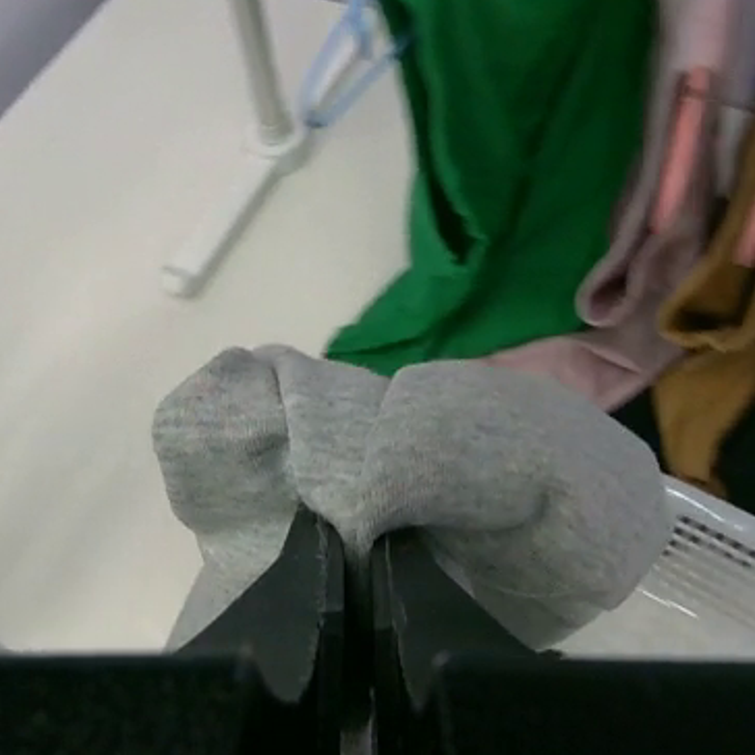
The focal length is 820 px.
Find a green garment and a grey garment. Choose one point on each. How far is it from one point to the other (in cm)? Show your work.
Green garment: pixel (523, 1), depth ≈ 47.3 cm
Grey garment: pixel (534, 498), depth ≈ 13.6 cm
Difference in the image plane ≈ 26.2 cm
Depth difference = 47.3 - 13.6 = 33.7 cm
Distance = √(difference in the image plane² + depth difference²) = √(26.2² + 33.7²) = 42.7 cm
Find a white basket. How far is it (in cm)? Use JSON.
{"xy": [737, 588], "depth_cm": 50.7}
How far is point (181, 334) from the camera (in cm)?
70.3
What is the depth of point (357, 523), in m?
0.118
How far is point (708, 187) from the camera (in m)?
0.420
